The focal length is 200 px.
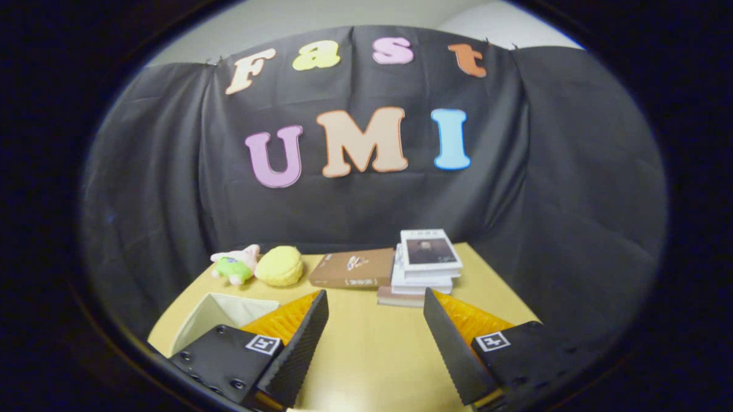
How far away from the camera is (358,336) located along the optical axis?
1.227ft

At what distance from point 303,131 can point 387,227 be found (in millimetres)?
607

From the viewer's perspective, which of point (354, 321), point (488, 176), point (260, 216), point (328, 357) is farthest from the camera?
point (260, 216)

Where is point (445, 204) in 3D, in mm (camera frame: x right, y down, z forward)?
(347, -11, 846)

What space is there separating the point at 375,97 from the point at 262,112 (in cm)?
50.5

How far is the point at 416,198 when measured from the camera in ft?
2.79

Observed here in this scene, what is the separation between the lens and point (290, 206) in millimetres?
871

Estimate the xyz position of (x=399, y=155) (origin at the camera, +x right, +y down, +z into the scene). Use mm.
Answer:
(132, -238, 787)

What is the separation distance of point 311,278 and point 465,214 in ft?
2.34

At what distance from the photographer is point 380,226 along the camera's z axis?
0.89 metres

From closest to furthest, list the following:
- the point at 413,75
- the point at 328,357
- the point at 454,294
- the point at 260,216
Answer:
the point at 328,357
the point at 454,294
the point at 413,75
the point at 260,216

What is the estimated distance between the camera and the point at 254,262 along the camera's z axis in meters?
0.67

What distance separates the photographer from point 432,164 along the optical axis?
2.609ft

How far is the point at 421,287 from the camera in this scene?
1.538 feet

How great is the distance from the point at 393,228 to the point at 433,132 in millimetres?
513

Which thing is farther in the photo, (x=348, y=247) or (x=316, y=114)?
(x=348, y=247)

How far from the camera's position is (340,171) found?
0.82 m

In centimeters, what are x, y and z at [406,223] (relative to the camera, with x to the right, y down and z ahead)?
(18.1, 8.9, 88.6)

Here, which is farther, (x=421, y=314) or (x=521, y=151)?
(x=521, y=151)

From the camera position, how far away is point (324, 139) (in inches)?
30.41

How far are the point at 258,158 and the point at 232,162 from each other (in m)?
0.17

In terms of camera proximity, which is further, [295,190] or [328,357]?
[295,190]

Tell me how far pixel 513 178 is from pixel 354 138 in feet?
2.53
